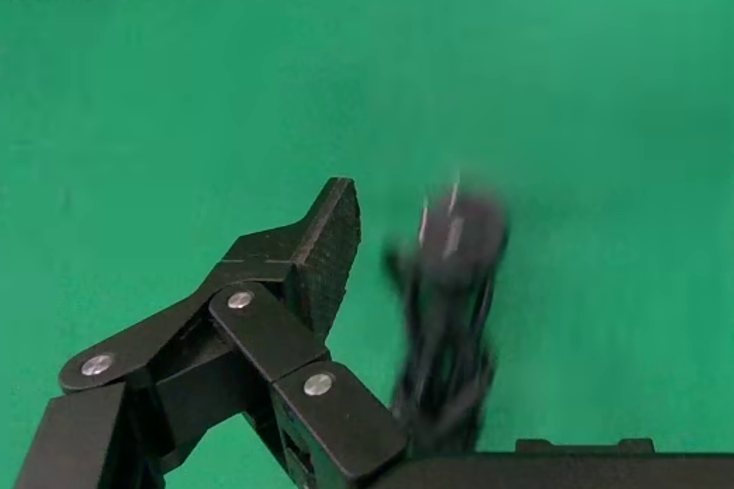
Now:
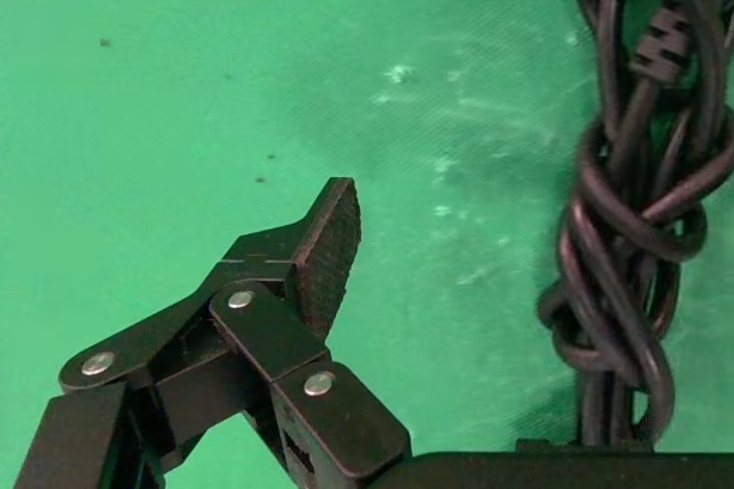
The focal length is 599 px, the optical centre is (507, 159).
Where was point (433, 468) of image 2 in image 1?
on the gripper
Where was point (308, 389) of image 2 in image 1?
on the gripper
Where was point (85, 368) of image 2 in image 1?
on the gripper
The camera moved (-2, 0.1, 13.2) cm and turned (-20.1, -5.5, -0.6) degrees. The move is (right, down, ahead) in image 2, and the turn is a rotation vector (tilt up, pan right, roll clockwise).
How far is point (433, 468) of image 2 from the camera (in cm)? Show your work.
Same point in image 1: it moves with the camera, so can't triangulate
Estimated depth ≈ 7.2 cm
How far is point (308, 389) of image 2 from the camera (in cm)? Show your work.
Same point in image 1: it moves with the camera, so can't triangulate
Estimated depth ≈ 8.4 cm
